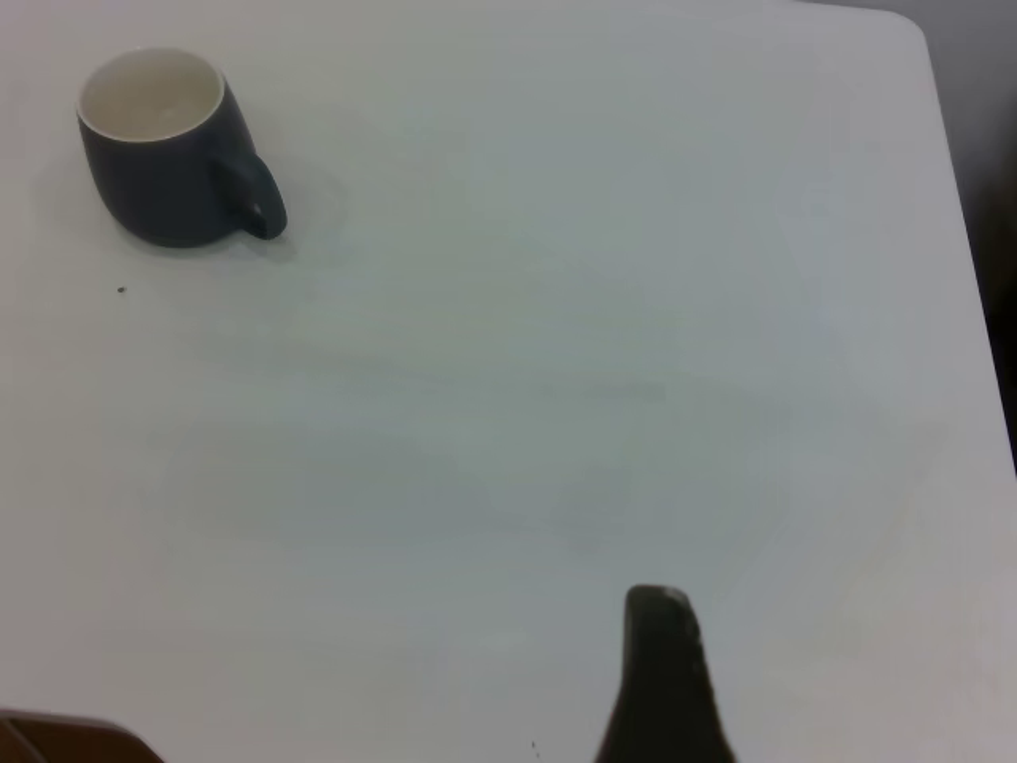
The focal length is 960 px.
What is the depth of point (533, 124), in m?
0.665
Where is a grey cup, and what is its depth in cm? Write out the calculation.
Pixel: (167, 177)
Edge pixels: (99, 193), (245, 123)
Size in the image = sqrt((245 - 99)**2 + (193 - 123)**2) = 162 px
Real size ~ 9.5 cm
Distance = focal length * real size / size in the image = 960 * 9.5 / 162 = 56.3 cm
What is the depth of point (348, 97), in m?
0.674
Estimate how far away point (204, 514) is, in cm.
50.9
